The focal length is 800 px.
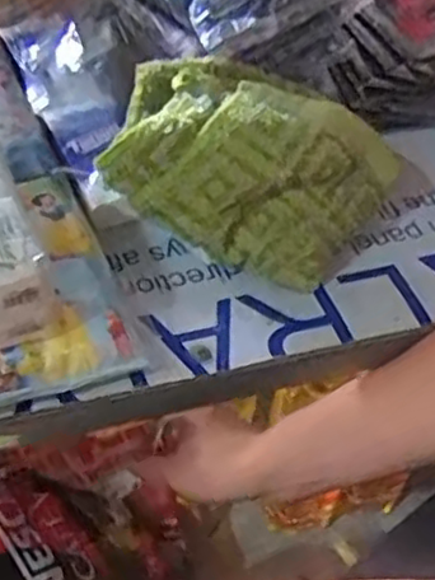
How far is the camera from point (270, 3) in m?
0.513

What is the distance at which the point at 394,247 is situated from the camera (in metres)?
0.525

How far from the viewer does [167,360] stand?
16.97 inches

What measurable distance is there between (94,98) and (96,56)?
28 millimetres

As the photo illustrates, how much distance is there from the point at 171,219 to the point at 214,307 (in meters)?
0.059

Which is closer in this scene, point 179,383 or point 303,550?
point 179,383

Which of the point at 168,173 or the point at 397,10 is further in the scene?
the point at 397,10

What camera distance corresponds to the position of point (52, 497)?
63.0 cm

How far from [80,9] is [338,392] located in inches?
12.57

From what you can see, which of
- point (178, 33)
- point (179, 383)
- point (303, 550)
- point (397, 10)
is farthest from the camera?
point (303, 550)

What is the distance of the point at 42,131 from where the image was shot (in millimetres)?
528

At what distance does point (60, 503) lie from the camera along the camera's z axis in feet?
2.077

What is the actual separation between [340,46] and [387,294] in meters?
0.179

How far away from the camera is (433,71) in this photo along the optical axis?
1.898ft

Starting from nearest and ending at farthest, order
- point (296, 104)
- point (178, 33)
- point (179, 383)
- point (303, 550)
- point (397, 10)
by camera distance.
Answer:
point (179, 383)
point (296, 104)
point (178, 33)
point (397, 10)
point (303, 550)

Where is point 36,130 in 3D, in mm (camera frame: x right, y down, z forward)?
(-119, -105, 525)

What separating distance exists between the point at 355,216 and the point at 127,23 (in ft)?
0.681

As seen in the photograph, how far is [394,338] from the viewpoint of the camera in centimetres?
47.3

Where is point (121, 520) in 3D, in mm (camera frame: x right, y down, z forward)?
(-82, 197, 671)

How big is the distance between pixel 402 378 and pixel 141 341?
0.499ft

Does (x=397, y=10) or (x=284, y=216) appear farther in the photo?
(x=397, y=10)

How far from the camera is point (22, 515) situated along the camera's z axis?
600 millimetres

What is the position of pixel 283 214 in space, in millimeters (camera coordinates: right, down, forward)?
(36, -43, 473)
